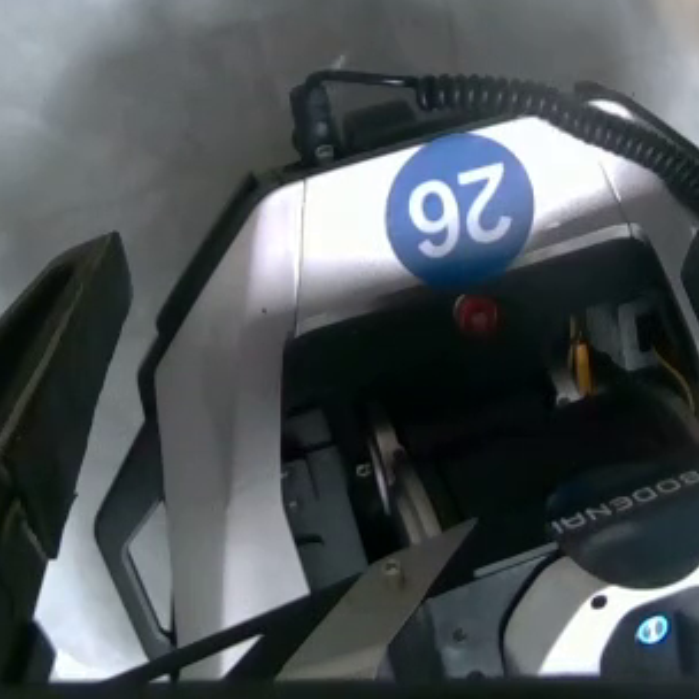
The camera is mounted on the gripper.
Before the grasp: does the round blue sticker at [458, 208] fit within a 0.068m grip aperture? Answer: no
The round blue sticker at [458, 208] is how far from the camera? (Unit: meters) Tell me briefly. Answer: About 0.483m from the camera.
